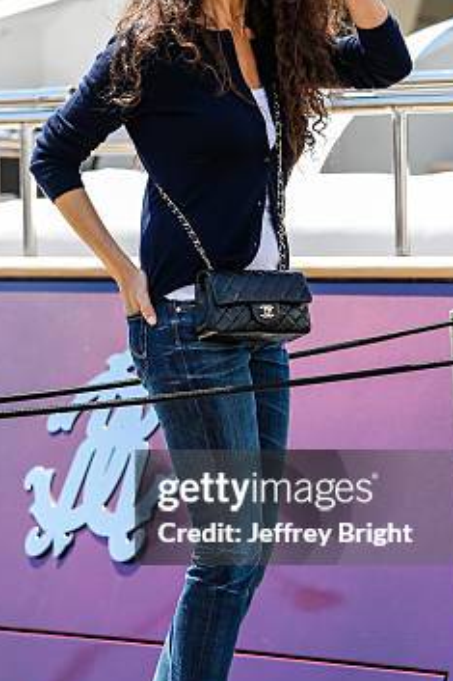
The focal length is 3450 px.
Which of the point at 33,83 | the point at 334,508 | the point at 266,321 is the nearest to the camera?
the point at 266,321

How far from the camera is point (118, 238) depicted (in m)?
8.47

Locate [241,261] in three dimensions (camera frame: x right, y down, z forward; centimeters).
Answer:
(3, -13, 567)

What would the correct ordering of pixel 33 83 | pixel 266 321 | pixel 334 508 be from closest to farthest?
1. pixel 266 321
2. pixel 334 508
3. pixel 33 83

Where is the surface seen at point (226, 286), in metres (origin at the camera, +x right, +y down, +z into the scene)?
(0.00, -0.09, 5.48)

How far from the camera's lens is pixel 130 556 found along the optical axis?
8.04 meters

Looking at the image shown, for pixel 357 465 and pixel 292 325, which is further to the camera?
pixel 357 465

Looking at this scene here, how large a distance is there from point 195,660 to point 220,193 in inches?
30.1

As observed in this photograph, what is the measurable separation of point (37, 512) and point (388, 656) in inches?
48.9

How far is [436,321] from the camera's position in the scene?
7638mm

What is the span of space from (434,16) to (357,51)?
579 cm

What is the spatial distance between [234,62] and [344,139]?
211 inches

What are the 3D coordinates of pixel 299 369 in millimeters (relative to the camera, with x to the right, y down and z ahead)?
(165, 65, 7796)

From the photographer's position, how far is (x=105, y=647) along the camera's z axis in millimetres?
7983

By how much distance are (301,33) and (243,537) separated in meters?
0.87

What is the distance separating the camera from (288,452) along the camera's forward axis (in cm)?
777

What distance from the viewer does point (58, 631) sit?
8.12 m

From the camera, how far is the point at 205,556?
5.61m

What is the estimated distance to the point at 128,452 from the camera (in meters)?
8.17

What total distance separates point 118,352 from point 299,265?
0.62m

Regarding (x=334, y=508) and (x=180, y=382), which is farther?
(x=334, y=508)

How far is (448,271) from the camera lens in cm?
766

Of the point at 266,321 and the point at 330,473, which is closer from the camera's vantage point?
the point at 266,321
